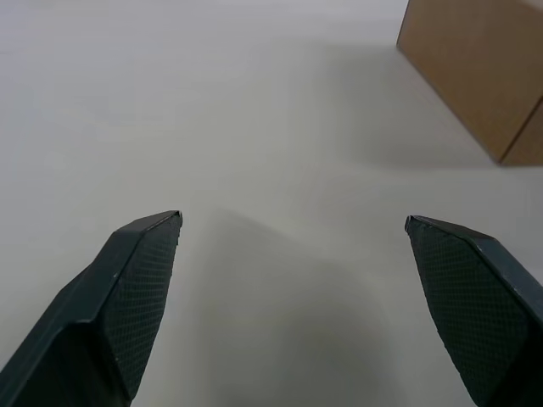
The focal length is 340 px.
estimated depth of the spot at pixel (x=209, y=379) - 3.6in
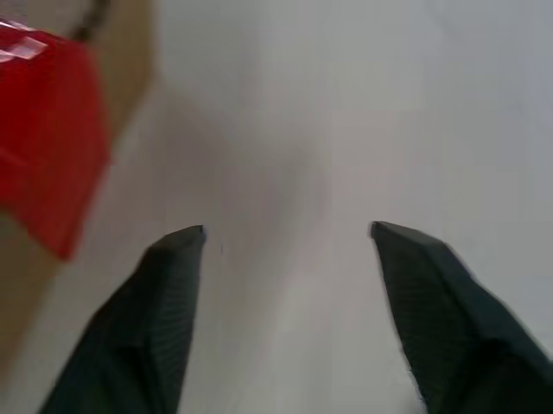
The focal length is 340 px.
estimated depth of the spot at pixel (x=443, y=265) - 2.7in
